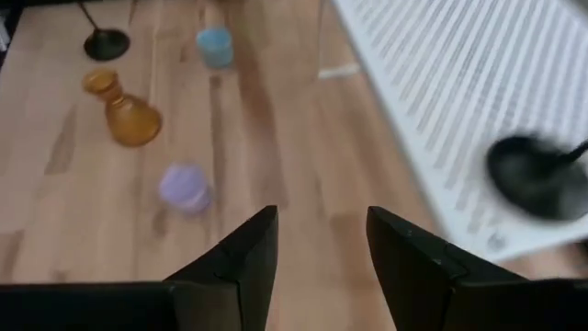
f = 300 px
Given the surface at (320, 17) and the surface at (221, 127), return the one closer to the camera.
The surface at (221, 127).

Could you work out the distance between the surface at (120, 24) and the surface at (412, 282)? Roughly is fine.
624 mm.

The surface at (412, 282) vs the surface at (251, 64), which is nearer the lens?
The surface at (412, 282).

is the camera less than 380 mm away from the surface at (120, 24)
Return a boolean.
False

